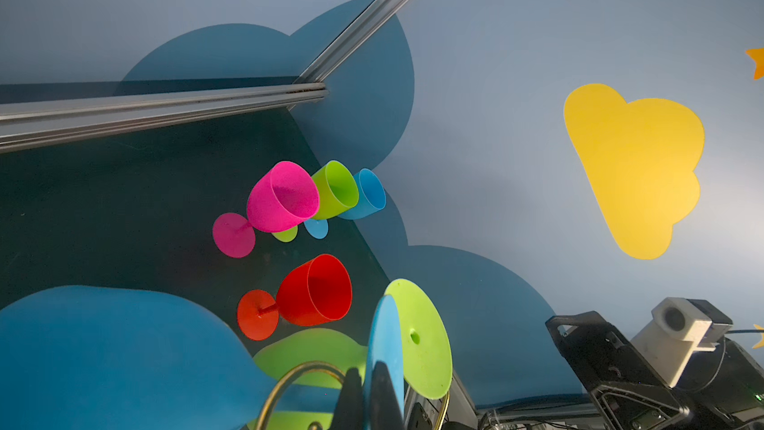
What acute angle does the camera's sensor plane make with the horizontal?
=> 62 deg
